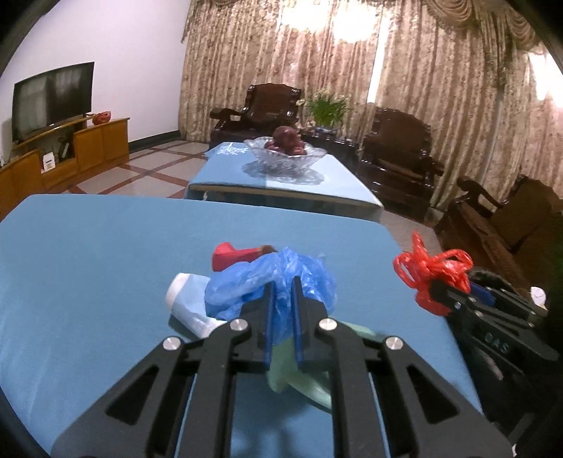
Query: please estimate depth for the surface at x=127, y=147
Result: about 2.18 metres
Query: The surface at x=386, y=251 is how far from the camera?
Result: about 0.41 metres
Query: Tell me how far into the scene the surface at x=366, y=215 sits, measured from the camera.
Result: about 0.65 metres
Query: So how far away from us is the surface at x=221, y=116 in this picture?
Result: about 2.17 metres
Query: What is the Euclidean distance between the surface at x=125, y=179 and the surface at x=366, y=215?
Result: about 2.26 metres
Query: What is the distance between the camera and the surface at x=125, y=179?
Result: about 1.76 metres
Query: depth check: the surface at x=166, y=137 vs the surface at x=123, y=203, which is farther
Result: the surface at x=166, y=137
